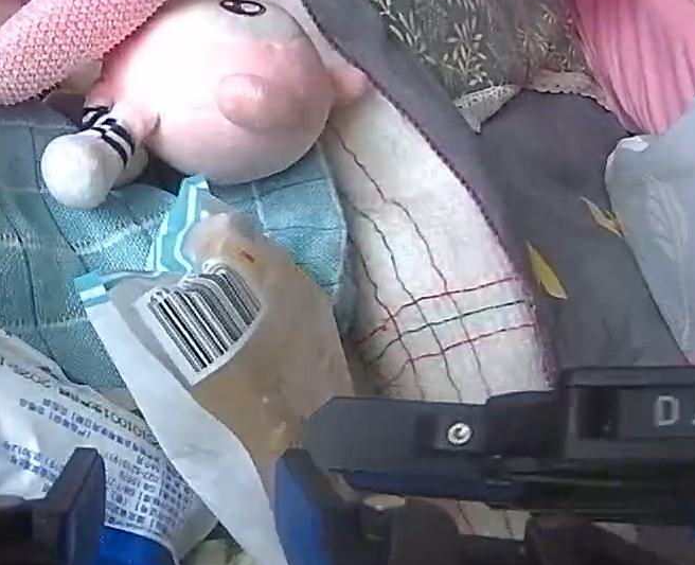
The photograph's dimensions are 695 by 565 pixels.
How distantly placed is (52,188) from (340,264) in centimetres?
11.0

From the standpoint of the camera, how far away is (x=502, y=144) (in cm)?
51.5

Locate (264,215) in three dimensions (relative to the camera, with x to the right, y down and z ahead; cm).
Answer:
(-3.1, -2.5, 30.1)

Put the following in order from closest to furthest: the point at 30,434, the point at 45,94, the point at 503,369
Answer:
the point at 30,434
the point at 45,94
the point at 503,369

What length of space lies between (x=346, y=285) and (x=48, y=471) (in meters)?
0.158

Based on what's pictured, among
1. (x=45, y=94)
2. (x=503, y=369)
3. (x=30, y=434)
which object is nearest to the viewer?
(x=30, y=434)

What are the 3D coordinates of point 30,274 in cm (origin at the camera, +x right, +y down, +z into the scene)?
(-10.3, -0.3, 24.5)

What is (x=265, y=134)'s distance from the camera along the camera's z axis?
0.284m

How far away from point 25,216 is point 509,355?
196 mm

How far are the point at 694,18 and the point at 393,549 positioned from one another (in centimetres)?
73.2

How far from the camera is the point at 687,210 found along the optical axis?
492 millimetres

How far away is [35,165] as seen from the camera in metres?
0.276

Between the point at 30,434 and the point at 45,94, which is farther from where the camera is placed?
the point at 45,94

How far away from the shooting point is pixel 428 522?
98mm

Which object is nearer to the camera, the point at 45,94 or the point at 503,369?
the point at 45,94

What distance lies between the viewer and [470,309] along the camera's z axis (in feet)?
1.071

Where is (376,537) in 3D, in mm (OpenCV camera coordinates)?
(5, 33, 101)

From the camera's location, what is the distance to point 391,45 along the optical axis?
1.307ft

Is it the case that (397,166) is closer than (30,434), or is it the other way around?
(30,434)

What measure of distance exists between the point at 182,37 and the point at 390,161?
118 mm

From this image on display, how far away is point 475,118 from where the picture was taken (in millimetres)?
502

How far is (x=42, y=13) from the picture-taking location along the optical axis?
0.262 meters
